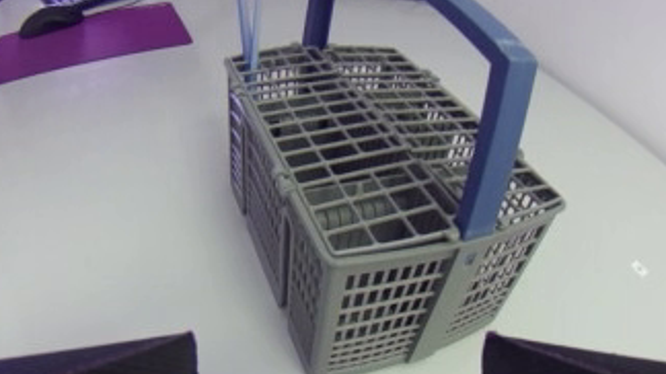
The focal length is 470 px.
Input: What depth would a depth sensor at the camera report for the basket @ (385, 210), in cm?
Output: 22.6
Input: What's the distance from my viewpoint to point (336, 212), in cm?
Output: 22.8
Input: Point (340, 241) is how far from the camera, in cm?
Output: 21.7
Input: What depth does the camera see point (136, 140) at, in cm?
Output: 45.3
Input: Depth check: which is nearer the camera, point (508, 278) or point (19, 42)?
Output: point (508, 278)
